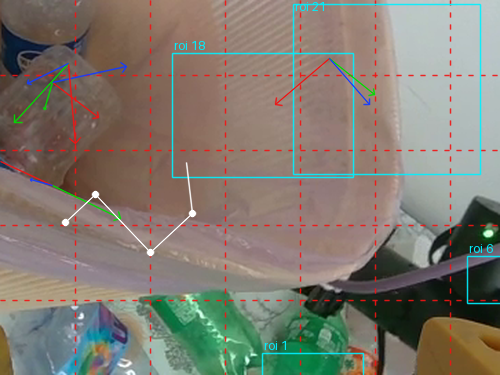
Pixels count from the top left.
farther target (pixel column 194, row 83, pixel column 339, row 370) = pixel column 339, row 370
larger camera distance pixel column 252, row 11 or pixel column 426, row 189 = pixel column 426, row 189
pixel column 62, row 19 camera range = 32.2 centimetres
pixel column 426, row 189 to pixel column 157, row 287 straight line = 80.9 centimetres
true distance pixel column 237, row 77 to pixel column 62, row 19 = 12.3 centimetres
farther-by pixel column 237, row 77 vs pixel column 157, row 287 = 13.0 centimetres
